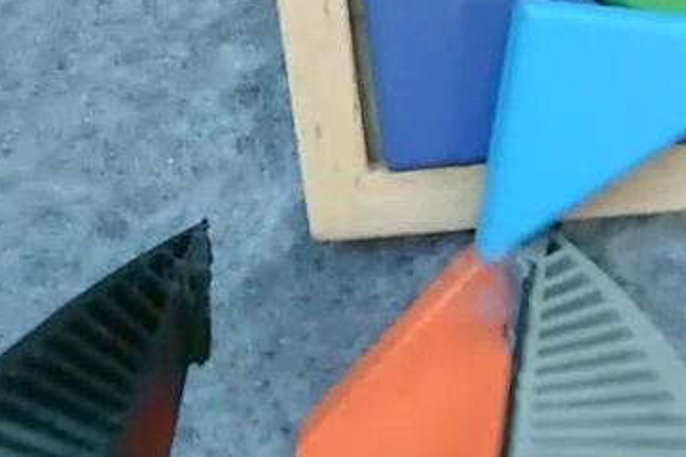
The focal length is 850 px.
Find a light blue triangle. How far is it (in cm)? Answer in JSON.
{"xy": [613, 101], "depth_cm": 10.6}
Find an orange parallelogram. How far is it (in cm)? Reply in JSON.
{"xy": [408, 423], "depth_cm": 12.9}
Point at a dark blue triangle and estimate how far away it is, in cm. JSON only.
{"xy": [423, 35], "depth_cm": 11.5}
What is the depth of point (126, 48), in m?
0.13
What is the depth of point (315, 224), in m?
0.12
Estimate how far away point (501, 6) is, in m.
0.11
